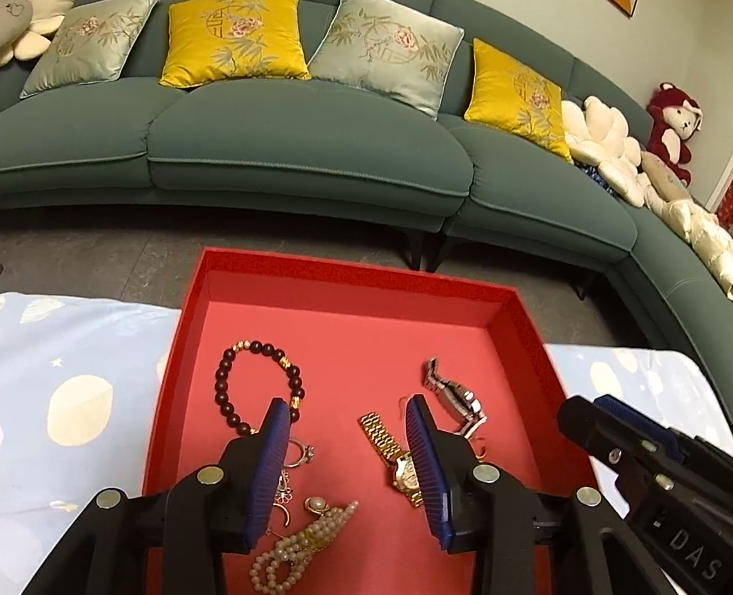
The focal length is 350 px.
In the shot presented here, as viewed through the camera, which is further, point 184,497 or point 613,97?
point 613,97

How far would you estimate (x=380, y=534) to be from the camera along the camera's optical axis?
0.159 metres

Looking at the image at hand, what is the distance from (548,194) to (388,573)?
0.902m

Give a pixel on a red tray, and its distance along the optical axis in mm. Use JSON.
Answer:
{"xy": [347, 285], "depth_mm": 249}

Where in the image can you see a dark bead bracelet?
(223, 387)

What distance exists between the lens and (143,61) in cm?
75.8

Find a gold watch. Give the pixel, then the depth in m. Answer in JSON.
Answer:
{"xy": [394, 453], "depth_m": 0.192}

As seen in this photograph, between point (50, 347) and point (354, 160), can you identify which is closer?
point (50, 347)

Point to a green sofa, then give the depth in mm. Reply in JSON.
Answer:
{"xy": [290, 137], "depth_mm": 631}

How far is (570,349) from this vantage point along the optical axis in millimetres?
318

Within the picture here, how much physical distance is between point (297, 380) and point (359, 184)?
56.2cm

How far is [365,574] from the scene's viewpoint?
14.0 cm

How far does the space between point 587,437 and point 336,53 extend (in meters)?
1.101

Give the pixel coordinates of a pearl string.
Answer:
(302, 544)

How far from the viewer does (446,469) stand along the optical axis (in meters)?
0.080

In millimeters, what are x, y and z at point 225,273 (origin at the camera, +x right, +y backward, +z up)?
(-94, -225, 17)

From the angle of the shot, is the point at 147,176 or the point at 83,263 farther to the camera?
the point at 83,263

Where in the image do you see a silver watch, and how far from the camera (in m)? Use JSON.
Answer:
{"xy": [453, 393], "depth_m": 0.228}

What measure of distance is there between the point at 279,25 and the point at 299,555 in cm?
115.6

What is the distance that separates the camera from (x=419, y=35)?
2.812 feet

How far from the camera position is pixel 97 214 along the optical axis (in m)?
0.838

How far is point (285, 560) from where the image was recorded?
0.130m

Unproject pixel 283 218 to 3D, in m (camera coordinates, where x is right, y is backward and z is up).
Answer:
(-0.246, -1.023, 0.238)
